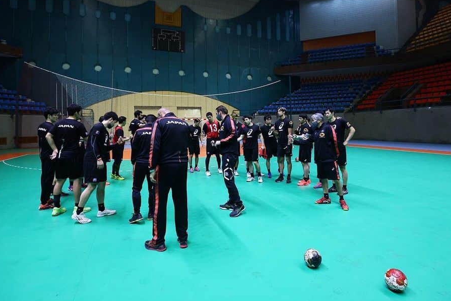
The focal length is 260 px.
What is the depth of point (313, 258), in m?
3.18
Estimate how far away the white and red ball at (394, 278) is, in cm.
272.7
